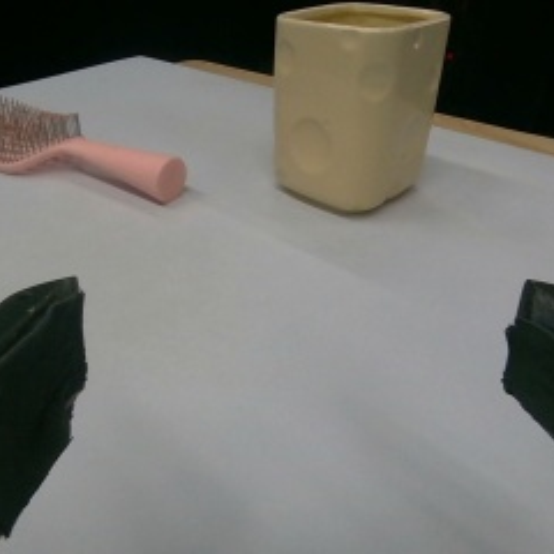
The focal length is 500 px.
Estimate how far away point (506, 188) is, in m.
0.346
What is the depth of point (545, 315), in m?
0.077
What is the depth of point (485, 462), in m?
0.175
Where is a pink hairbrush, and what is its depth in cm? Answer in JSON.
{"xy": [61, 144], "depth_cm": 37.3}
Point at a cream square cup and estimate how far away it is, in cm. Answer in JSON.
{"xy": [356, 102], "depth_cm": 27.1}
